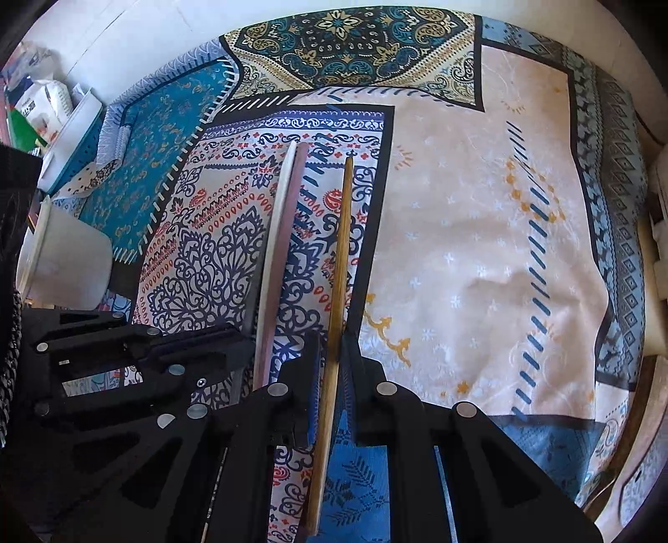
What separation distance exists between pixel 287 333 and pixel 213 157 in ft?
0.510

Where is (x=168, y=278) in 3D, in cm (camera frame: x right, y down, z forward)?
(-11.4, 0.2, 16.2)

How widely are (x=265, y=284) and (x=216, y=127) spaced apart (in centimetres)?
17.2

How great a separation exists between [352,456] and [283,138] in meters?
0.212

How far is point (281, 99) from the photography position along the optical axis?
0.619 feet

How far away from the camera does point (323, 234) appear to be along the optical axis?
143 millimetres

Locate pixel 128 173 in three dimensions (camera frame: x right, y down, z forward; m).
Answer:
(-0.233, -0.120, 0.219)

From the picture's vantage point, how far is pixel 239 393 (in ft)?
0.425

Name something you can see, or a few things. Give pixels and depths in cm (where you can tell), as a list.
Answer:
- wooden stick [340, 250]: 13.1 cm
- patterned cloth [479, 250]: 12.3 cm
- white cup [67, 259]

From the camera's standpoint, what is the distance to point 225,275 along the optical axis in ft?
0.498

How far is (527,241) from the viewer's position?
0.118 metres

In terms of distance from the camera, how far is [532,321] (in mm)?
106

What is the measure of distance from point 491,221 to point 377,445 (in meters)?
0.130

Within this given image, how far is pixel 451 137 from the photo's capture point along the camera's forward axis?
0.142 metres

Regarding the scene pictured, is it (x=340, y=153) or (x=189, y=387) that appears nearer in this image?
(x=189, y=387)

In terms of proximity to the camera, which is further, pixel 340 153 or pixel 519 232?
pixel 340 153

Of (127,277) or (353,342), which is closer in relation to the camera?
(353,342)

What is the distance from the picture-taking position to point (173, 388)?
7.7cm
